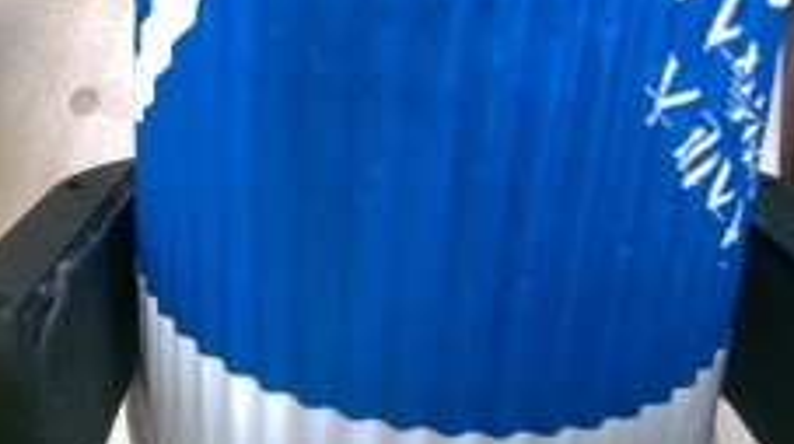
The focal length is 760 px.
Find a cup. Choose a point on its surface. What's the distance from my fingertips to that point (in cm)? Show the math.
Where the fingertips would meet: at (404, 208), depth ≈ 11.4 cm
Cup: at (435, 173), depth ≈ 5.4 cm
Forward = object depth - fingertip depth = 5.4 - 11.4 = -6.0 cm
Right of the fingertips ≈ -0.3 cm
Down from the fingertips ≈ -0.6 cm
Distance = √(forward² + right² + down²) = √((-6.0)² + (-0.3)² + (-0.6)²) = 6.0 cm
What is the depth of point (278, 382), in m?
0.062
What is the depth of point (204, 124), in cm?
6.0
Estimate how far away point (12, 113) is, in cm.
16.1
